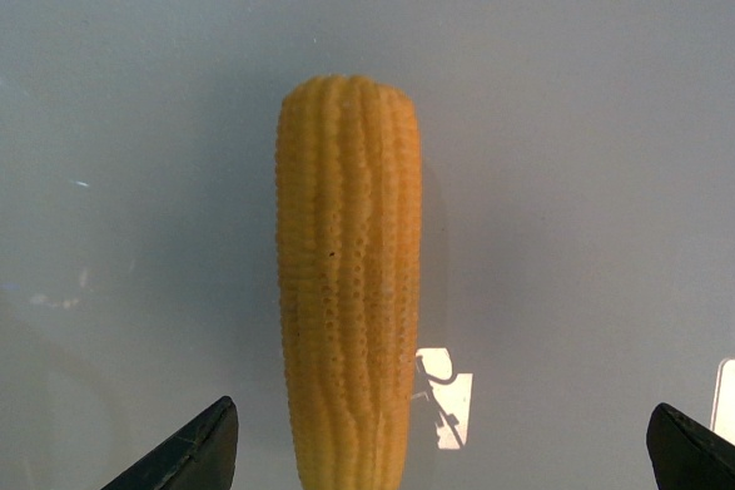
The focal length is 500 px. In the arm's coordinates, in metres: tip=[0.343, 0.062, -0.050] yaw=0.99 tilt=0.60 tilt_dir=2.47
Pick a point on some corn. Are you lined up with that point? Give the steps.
Corn: pixel (348, 138)
Where the gripper would land if it went straight down: (409, 386)
Error right in the image ≈ -0.023 m
Error up in the image ≈ 0.078 m
Image right, in the arm's axes = (cos(yaw), sin(yaw)) = (cos(0.99), sin(0.99)) = (0.549, 0.836)
Image up, in the arm's axes = (-sin(yaw), cos(yaw)) = (-0.836, 0.549)
Move = error right × image right + error up × image up = -0.023 × (0.549, 0.836) + 0.078 × (-0.836, 0.549) = (-0.078, 0.024) m
Goal = tip + move = (0.343, 0.062) + (-0.078, 0.024) = (0.265, 0.086) m
Distance to move = √((-0.078)² + 0.024²) = 0.082 m
Lined up (within 0.02 m)? 0.082 ≥ 0.02, so no
